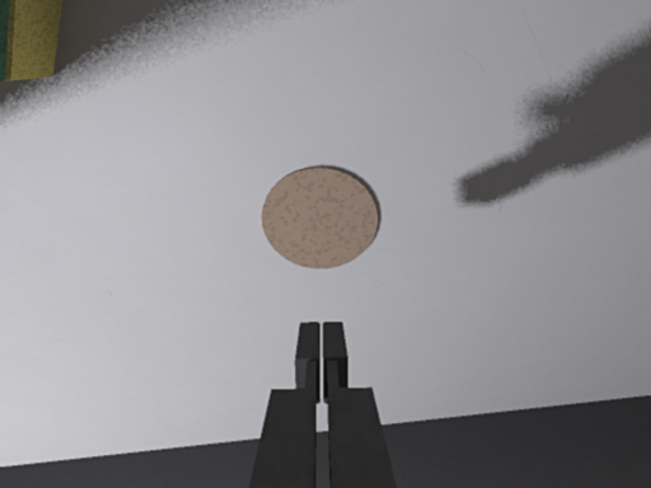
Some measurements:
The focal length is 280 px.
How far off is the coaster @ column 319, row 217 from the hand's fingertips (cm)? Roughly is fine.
Approximately 11 cm.
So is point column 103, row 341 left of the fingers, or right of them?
Looks like left.
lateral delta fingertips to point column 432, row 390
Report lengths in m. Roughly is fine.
Roughly 0.15 m right.
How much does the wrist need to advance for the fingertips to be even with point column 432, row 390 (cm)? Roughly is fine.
Something like 19 cm.
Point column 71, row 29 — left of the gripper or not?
Yes.
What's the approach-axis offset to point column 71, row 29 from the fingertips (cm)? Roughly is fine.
7 cm ahead.
